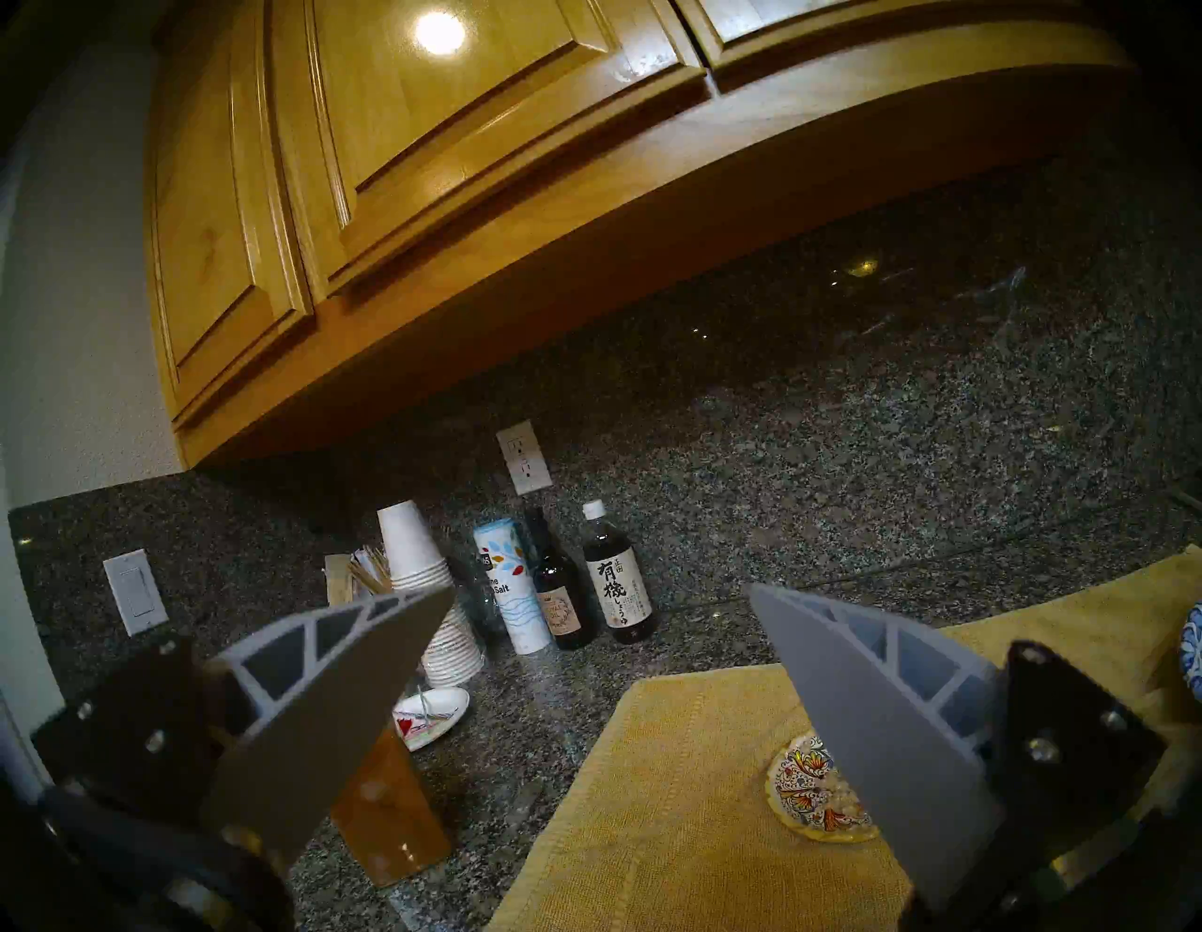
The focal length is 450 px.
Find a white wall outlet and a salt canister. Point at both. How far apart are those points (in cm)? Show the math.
White wall outlet: at (519, 445), depth ≈ 73.6 cm
Salt canister: at (498, 548), depth ≈ 70.1 cm
Gap in the image plane ≈ 16.4 cm
Depth gap = 73.6 - 70.1 = 3.5 cm
Total distance = sqrt(gap in the image plane^2 + depth gap^2) = sqrt(16.4^2 + 3.5^2) = 16.8 cm
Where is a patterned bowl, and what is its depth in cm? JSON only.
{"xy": [815, 803], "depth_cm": 26.8}
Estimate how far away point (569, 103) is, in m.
0.325
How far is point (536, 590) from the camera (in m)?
0.676
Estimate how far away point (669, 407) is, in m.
0.642
